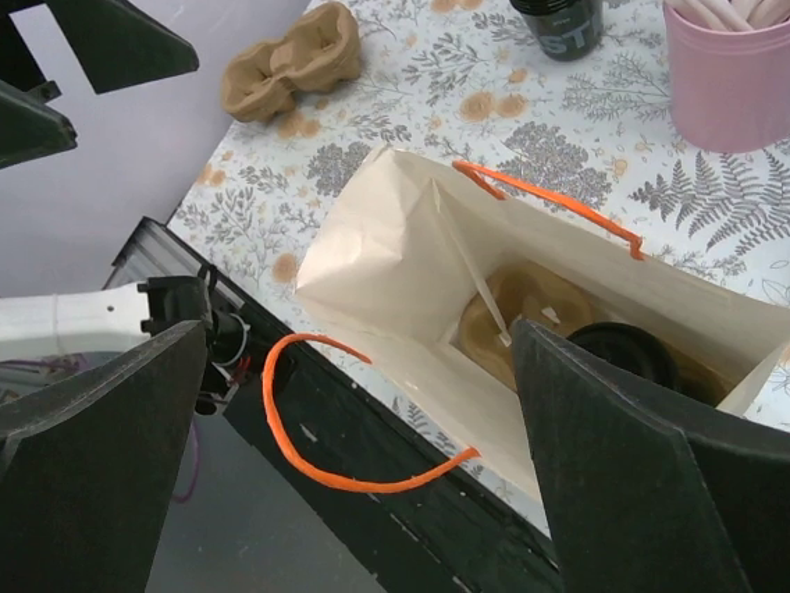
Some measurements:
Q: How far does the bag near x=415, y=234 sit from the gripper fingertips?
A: Estimated at 8.6in.
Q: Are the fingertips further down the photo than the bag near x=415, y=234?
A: Yes.
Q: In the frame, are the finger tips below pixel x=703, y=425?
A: No.
